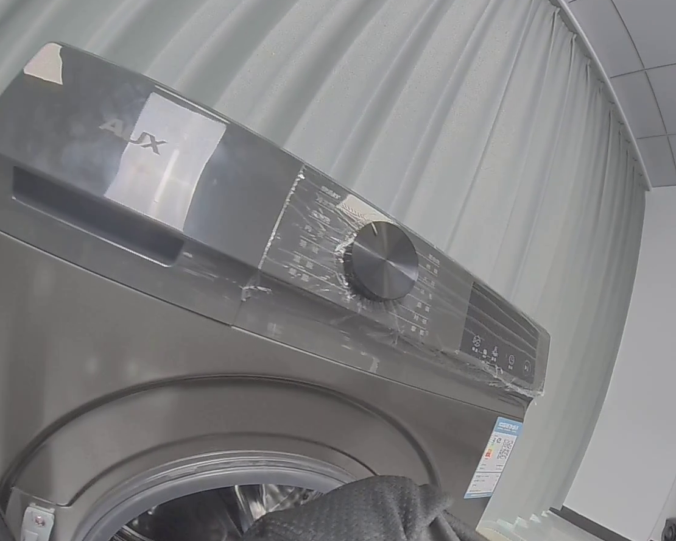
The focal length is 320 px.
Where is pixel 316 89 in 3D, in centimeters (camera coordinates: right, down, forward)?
(-6.8, -49.2, 82.8)

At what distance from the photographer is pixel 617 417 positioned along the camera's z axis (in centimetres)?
150.7

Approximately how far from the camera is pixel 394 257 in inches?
9.27

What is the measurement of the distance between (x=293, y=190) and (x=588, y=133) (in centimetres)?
211.0

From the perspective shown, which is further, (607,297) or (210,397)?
(607,297)

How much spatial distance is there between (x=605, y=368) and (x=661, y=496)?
3.244 feet

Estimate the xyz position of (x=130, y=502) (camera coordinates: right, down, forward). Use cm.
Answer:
(-15.6, 15.3, 16.9)

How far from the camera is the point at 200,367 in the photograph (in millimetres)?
193

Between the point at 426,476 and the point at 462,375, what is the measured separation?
116 mm

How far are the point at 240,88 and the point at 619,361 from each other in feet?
8.813

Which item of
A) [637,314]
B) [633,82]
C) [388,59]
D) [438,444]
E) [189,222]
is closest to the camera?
[189,222]

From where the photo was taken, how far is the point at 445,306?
0.269 meters

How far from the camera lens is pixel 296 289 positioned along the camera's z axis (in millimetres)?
211

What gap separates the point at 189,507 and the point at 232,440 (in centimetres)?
44.6

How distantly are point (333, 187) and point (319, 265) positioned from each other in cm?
6.1

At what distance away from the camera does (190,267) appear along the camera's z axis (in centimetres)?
18.9

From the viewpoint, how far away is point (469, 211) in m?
1.025

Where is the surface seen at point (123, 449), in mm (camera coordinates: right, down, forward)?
(-154, 114, 178)

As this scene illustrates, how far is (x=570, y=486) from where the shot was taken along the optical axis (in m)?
1.534

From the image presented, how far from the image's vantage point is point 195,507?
464 millimetres

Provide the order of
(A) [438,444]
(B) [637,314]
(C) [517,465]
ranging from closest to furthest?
(A) [438,444] < (C) [517,465] < (B) [637,314]

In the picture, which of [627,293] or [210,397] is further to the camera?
[627,293]

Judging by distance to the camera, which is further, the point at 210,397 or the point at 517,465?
the point at 517,465
